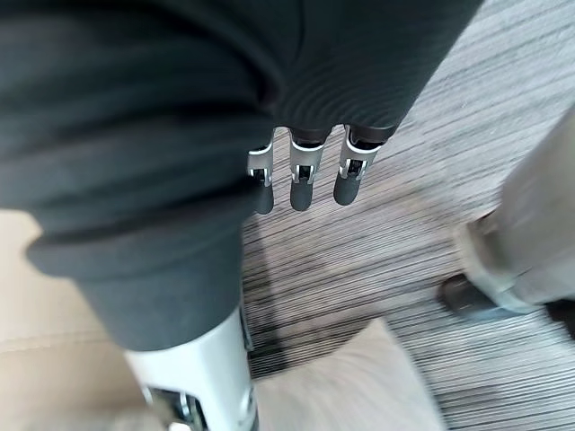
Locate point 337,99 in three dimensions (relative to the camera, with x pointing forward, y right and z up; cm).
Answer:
(7.7, 1.6, 3.6)

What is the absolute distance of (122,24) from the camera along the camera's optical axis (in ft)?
0.121

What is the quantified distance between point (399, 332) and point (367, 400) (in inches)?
3.92

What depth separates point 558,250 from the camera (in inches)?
7.87

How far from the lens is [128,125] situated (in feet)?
0.140

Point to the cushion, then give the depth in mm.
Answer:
[350, 386], 369 mm

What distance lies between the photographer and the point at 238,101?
5.5cm

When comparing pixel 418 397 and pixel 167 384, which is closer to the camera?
pixel 167 384

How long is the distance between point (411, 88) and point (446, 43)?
1.4 cm

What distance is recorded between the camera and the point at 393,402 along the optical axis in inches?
13.76

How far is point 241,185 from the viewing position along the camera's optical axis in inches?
2.51

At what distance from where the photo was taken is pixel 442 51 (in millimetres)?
66

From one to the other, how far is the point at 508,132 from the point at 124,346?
1.789 ft

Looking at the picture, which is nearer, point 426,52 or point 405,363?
point 426,52

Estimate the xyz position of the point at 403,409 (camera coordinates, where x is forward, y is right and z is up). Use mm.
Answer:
(344, 156, -232)

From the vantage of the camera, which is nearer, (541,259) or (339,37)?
(339,37)

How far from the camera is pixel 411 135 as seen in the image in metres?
0.471
